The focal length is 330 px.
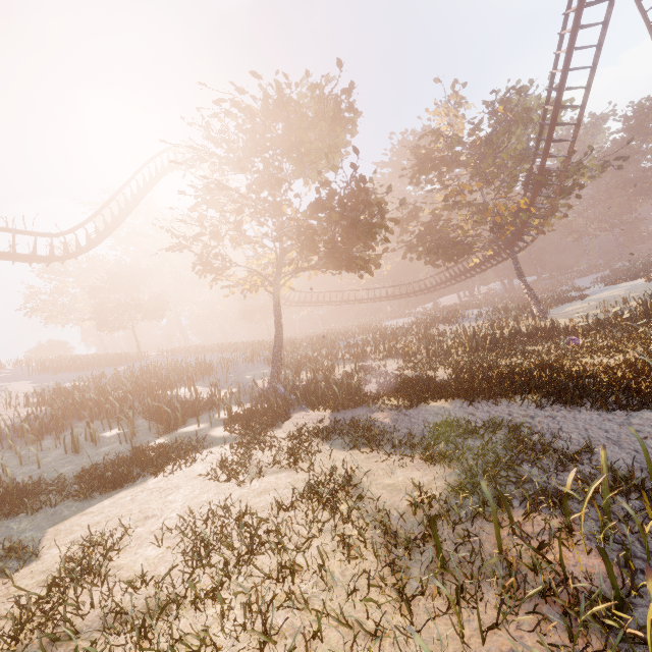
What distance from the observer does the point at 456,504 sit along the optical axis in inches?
213

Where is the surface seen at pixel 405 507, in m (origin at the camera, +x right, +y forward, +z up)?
(1.41, 5.75, -3.21)

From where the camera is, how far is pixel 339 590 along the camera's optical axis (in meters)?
4.28

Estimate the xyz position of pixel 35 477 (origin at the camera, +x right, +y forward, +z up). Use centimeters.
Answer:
(-876, 982, -456)

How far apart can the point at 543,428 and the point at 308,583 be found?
646 centimetres

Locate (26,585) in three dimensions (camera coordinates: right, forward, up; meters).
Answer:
(-4.98, 5.43, -4.32)

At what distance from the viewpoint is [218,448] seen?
33.6ft

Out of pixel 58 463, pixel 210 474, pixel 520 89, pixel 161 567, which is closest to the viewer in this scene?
pixel 161 567

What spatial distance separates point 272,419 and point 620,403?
9.70 meters

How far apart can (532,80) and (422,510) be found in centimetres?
3236

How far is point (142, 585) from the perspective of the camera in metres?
4.96

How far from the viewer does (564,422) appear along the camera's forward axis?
7.89 m

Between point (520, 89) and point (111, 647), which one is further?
point (520, 89)

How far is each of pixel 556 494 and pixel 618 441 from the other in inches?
113

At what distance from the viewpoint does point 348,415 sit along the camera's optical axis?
11578 mm

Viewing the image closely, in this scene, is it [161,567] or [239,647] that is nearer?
[239,647]

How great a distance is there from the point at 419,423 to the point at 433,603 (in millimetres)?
6309

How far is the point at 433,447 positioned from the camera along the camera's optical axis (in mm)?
7527

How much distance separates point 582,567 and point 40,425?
57.2ft

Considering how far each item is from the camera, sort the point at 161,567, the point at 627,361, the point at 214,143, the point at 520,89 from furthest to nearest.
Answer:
the point at 520,89 → the point at 214,143 → the point at 627,361 → the point at 161,567

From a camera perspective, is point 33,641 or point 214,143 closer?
point 33,641

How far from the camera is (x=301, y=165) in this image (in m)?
16.5

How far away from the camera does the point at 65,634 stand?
4352mm
